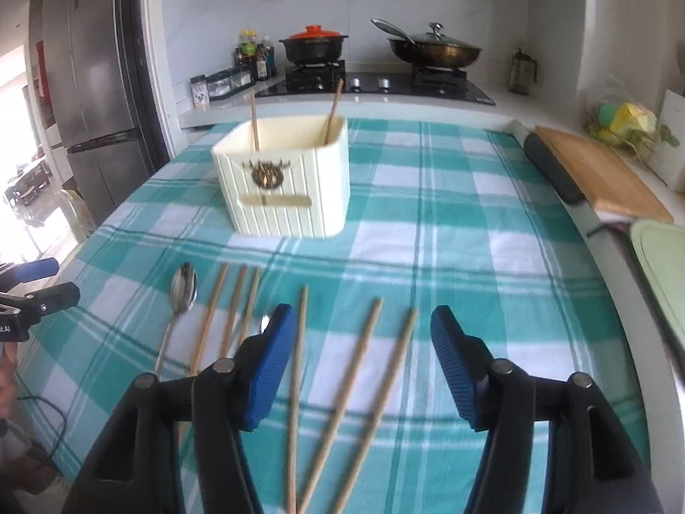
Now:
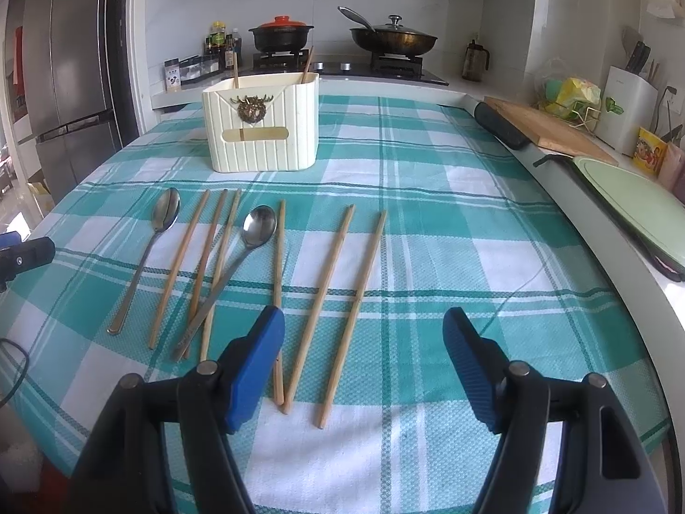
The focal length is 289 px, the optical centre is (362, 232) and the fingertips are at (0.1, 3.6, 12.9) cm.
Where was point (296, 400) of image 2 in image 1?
out of view
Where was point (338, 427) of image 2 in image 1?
out of view
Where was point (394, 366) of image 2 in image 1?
[398, 495]
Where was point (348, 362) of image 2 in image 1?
[356, 488]
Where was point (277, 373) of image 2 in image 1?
[291, 492]
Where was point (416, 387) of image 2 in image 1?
[414, 513]
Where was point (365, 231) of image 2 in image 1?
[391, 336]
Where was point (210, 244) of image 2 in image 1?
[228, 339]
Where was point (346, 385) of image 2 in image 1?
[352, 507]
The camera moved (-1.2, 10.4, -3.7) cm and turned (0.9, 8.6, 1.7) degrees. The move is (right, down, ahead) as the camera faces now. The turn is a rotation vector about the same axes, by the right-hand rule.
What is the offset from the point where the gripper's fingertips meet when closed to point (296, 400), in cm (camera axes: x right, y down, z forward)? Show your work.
Same point in image 1: out of view, so can't triangulate
Estimated depth: about 15.8 cm
Right of the camera: about -4.2 cm
Down from the camera: about 10.7 cm
Offset = (right, down, depth) - fingertips = (-4.2, 10.7, 15.8) - (0.1, 3.6, 12.9) = (-4.3, 7.1, 2.9) cm
Is that point where the fingertips would close? no
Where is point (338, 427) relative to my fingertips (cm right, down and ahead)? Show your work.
Same point in image 1: out of view, so can't triangulate
Estimated depth: about 14.7 cm
Right of the camera: about -1.5 cm
Down from the camera: about 11.9 cm
Offset = (right, down, depth) - fingertips = (-1.5, 11.9, 14.7) - (0.1, 3.6, 12.9) = (-1.6, 8.3, 1.8) cm
Is that point where the fingertips would close? no
